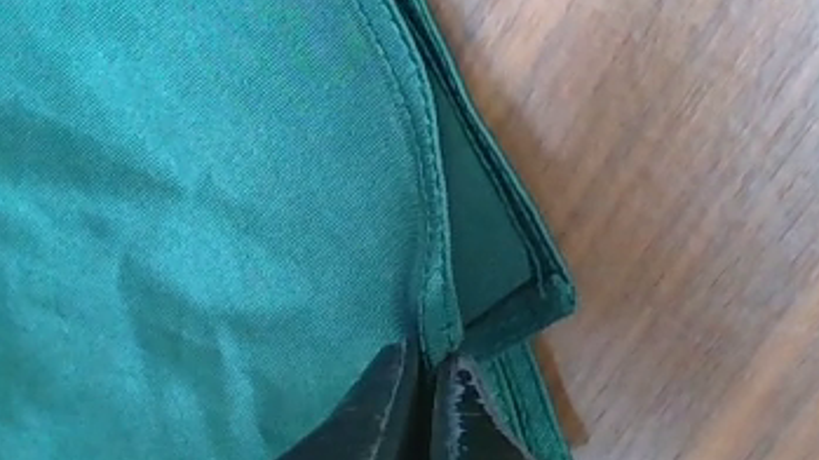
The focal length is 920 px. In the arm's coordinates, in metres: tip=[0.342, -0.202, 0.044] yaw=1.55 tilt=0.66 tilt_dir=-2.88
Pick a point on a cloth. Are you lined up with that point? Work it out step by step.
Cloth: at (102, 141)
Going straight down, the gripper lands at: (464, 317)
Error right in the image ≈ -0.073 m
Error up in the image ≈ 0.030 m
Image right, in the arm's axes = (cos(yaw), sin(yaw)) = (cos(1.55), sin(1.55)) = (0.021, 1.000)
Image up, in the arm's axes = (-sin(yaw), cos(yaw)) = (-1.000, 0.021)
Move = error right · image right + error up · image up = -0.073 · (0.021, 1.000) + 0.030 · (-1.000, 0.021) = (-0.032, -0.072) m
New position = tip + move = (0.342, -0.202) + (-0.032, -0.072) = (0.310, -0.274) m
Distance to move = √((-0.032)² + (-0.072)²) = 0.079 m
Lined up (within 0.02 m)? 0.079 ≥ 0.02, so no
